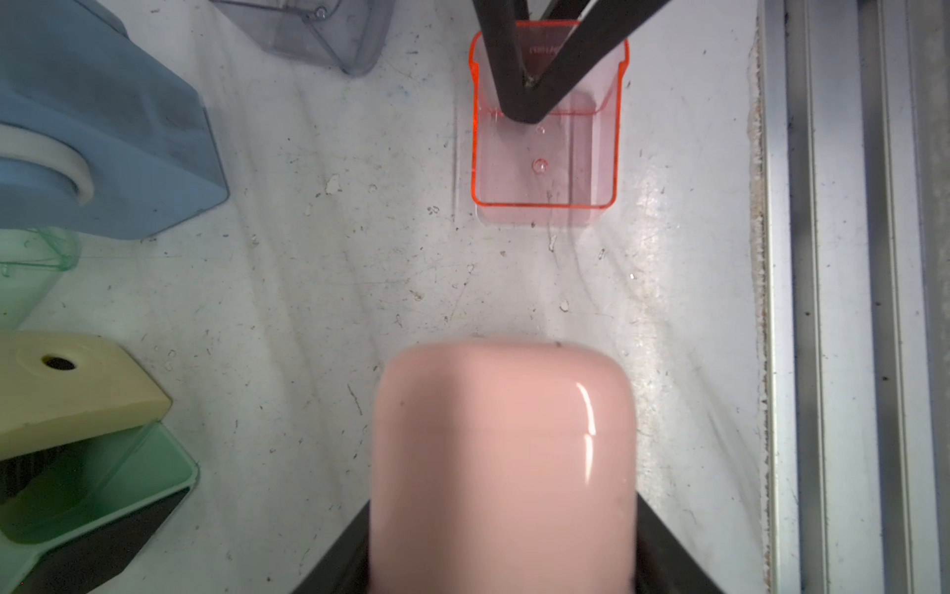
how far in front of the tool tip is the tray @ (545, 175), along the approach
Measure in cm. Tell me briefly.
8.5 cm ahead.

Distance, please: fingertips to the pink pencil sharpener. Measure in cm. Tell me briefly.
My estimate: 4.5 cm.

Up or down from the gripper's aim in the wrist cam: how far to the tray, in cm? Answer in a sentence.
Offset is 6.8 cm up.

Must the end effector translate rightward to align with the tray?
Yes

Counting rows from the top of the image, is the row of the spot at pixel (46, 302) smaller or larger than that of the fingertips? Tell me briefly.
The row number is smaller for the spot at pixel (46, 302).

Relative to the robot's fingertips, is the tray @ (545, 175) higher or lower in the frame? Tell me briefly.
The tray @ (545, 175) is higher in the frame.

